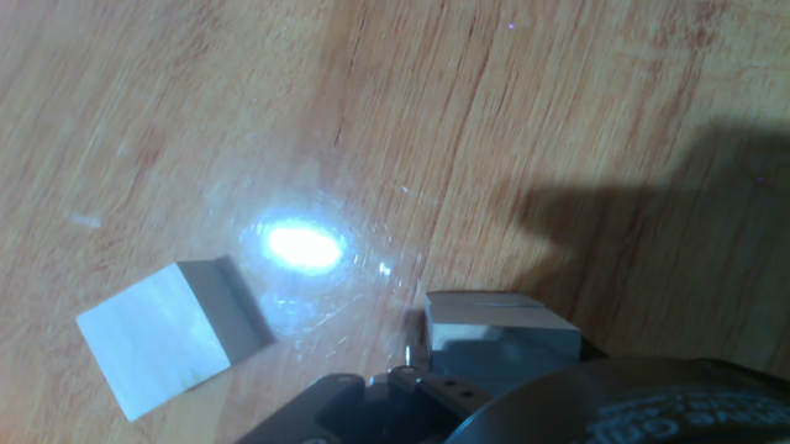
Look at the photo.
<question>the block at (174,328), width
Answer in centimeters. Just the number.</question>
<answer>4.9</answer>
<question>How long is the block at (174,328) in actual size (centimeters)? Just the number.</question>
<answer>7.1</answer>
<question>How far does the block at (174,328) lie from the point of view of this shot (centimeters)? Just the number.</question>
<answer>23.7</answer>
